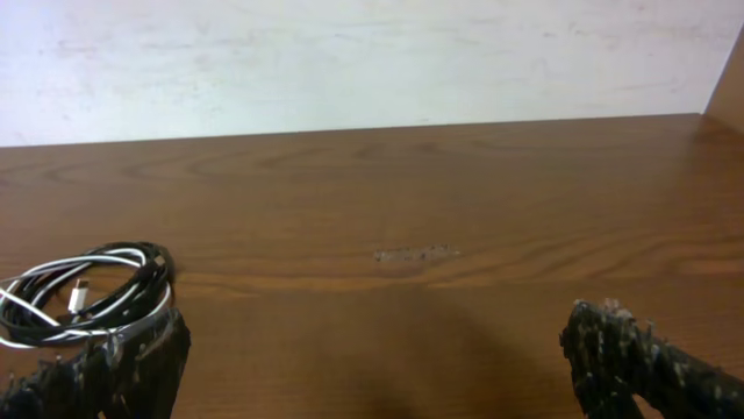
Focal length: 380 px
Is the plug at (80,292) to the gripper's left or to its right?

left

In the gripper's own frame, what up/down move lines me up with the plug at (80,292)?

13.7 centimeters down

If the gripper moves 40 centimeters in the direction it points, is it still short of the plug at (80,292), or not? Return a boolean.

false

